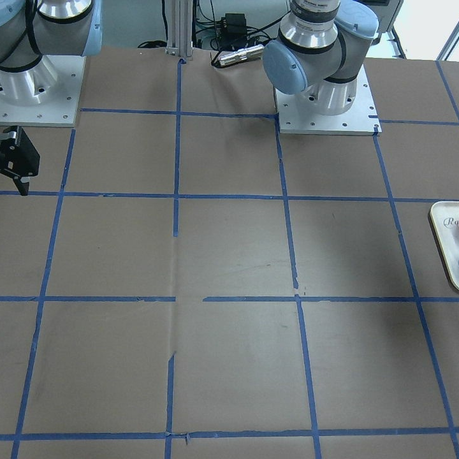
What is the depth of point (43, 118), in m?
1.050
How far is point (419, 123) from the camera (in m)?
1.111
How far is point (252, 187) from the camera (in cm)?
99.1
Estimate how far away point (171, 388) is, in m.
0.770
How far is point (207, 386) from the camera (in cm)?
77.4
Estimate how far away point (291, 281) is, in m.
0.883
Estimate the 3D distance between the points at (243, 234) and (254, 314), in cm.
17.6
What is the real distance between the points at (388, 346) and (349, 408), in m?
0.143
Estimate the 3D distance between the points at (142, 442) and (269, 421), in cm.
21.5
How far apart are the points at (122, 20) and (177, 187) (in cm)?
169.8
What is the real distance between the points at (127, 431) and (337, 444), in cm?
35.0
